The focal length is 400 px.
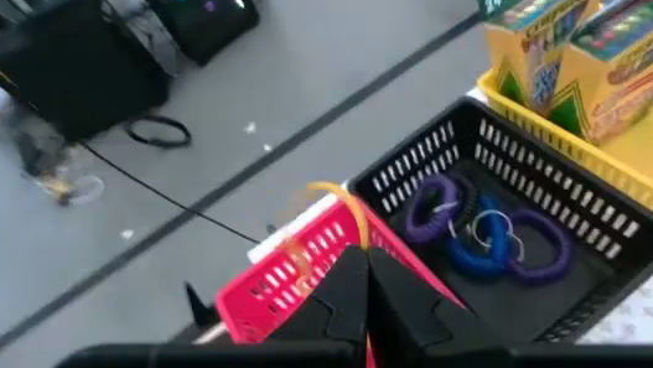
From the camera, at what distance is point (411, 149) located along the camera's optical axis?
296 millimetres

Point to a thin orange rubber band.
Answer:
[358,216]

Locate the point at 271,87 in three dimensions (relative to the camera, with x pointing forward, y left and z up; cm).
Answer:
(204.4, 27.5, 48.6)

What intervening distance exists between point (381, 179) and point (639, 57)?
6.62 inches

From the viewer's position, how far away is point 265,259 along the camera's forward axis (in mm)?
260

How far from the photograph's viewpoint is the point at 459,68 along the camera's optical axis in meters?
1.746

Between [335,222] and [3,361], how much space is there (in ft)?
6.470

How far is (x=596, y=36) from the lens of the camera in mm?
228

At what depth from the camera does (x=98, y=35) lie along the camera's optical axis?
1.837 metres

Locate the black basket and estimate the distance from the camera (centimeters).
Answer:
(512,219), 27.7 centimeters

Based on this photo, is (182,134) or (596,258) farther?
(182,134)

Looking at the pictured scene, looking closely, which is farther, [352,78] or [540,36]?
[352,78]

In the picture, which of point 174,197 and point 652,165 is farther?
point 174,197

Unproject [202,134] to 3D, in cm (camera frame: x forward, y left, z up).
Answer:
(200.0, 61.4, 24.4)

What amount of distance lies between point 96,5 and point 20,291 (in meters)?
1.328

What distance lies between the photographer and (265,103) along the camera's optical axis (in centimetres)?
199.1

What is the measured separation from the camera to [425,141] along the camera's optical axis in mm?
291

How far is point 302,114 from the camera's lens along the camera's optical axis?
6.122 feet

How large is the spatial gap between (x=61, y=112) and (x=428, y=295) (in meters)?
2.396
